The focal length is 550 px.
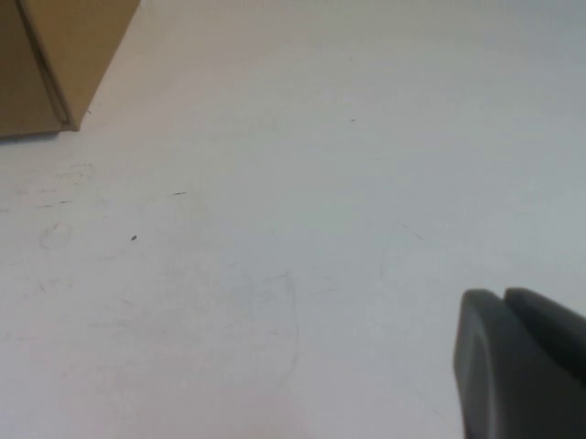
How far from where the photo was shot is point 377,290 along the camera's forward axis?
294mm

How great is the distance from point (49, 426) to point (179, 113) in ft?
0.903

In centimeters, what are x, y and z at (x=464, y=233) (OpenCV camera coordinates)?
(10.3, 0.5, 32.0)

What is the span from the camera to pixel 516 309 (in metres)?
0.099

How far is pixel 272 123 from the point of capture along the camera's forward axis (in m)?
0.433

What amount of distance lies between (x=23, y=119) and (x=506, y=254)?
0.365 m

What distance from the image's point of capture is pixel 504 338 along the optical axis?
8.5 centimetres

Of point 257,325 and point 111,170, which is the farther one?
point 111,170

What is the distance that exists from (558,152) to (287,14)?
0.338 metres

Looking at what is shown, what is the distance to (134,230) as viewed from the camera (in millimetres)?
350

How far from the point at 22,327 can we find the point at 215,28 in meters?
0.394

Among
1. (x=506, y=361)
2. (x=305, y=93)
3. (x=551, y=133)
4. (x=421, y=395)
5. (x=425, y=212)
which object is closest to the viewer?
(x=506, y=361)

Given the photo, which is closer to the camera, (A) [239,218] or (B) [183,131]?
(A) [239,218]

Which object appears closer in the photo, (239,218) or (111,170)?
(239,218)

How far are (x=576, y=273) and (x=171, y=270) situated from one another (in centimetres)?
21.9

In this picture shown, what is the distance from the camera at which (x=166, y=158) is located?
1.340 feet

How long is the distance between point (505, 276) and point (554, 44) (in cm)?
29.4

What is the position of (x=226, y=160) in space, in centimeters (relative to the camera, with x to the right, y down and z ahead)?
(-4.3, -4.7, 39.9)

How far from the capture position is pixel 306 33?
553mm

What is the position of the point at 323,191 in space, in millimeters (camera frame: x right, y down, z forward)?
(25, -22, 362)

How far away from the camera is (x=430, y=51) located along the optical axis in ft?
1.635

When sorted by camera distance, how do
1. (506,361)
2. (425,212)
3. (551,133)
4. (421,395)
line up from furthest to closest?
(551,133) > (425,212) > (421,395) > (506,361)

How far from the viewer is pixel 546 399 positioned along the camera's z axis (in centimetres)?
6.3
